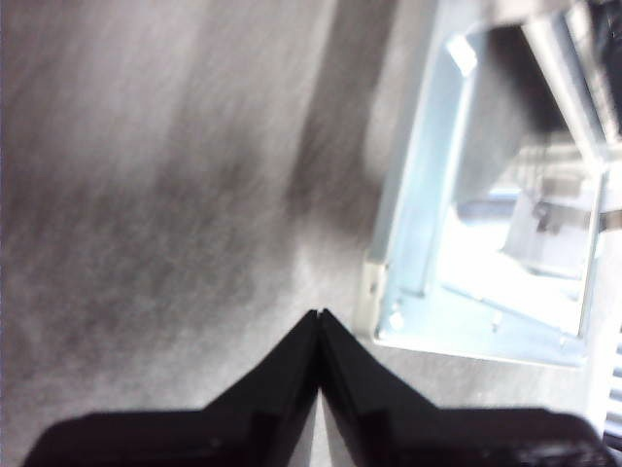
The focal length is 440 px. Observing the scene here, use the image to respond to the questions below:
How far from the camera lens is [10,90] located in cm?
8.2

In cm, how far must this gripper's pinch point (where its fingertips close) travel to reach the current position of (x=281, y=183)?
4.4

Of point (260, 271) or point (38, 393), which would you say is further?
point (260, 271)

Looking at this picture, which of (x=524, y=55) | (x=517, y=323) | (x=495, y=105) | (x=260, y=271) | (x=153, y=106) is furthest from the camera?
(x=524, y=55)

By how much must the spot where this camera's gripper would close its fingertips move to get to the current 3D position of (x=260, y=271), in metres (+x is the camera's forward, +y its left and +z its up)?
(0.000, 0.017, 0.015)

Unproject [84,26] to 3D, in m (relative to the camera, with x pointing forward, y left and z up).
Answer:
(0.090, 0.048, 0.042)

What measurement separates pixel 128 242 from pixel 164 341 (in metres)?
0.027

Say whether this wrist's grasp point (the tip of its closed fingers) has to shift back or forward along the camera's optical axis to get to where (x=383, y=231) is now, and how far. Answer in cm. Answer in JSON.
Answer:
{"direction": "back", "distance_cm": 2.2}

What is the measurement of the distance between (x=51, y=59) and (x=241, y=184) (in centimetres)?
5.2

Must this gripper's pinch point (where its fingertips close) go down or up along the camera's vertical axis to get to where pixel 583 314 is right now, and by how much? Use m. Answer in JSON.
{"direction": "down", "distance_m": 0.027}

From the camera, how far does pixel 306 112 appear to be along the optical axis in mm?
139

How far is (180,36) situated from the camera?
0.347 feet

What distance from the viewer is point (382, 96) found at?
0.168m

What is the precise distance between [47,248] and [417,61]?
0.100m

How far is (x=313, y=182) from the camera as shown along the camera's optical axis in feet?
0.477

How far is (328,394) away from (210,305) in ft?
0.131

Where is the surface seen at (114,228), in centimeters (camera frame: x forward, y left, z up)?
(9.9, 4.6, 0.1)

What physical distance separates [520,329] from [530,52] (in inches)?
7.28

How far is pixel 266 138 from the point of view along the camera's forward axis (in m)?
0.129

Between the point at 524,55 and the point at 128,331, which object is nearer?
the point at 128,331

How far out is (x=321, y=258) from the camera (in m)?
0.152

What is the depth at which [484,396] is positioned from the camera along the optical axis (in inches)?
11.40

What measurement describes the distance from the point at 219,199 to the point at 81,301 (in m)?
0.041

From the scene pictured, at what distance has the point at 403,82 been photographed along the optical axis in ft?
0.584

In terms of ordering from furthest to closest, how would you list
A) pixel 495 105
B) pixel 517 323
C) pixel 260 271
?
pixel 495 105 → pixel 517 323 → pixel 260 271

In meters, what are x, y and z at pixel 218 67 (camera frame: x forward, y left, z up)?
(0.114, 0.026, 0.043)

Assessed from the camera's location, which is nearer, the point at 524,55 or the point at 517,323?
the point at 517,323
